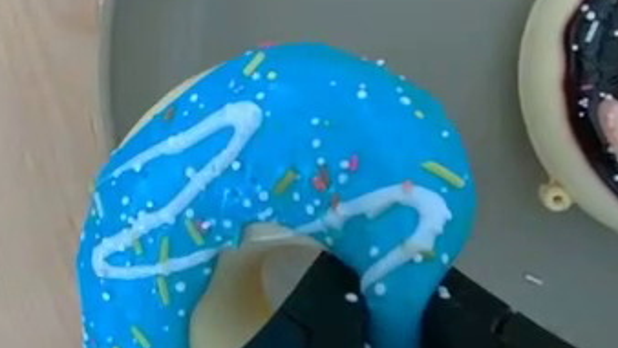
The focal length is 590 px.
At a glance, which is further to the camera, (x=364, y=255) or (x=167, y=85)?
(x=167, y=85)

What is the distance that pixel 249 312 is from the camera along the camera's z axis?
105mm

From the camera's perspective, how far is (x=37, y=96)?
0.172m

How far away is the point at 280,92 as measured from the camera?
8.8 centimetres

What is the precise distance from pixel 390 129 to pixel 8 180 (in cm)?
13.8

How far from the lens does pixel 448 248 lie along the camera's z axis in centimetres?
8.3

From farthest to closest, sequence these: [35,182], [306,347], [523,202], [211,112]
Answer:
1. [35,182]
2. [523,202]
3. [211,112]
4. [306,347]

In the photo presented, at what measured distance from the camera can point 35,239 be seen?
18.0cm

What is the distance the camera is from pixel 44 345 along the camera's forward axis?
186 millimetres

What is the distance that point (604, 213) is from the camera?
13.3 centimetres

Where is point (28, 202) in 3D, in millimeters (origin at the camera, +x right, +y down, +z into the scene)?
(-84, 8, 178)

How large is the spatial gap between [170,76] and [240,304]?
0.263 feet

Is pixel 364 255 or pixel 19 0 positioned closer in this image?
pixel 364 255

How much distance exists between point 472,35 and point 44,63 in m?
0.119

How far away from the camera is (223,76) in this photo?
0.093 meters

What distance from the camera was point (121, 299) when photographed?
0.096 meters

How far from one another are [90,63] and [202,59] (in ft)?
0.113

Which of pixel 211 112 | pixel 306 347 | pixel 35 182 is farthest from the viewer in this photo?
pixel 35 182

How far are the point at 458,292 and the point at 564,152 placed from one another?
0.216 ft

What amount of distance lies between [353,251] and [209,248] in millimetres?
23

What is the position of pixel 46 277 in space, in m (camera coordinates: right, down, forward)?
(-0.080, 0.031, 0.182)

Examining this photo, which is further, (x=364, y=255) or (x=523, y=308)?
(x=523, y=308)

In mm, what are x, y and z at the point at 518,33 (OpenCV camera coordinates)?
(53, -36, 150)
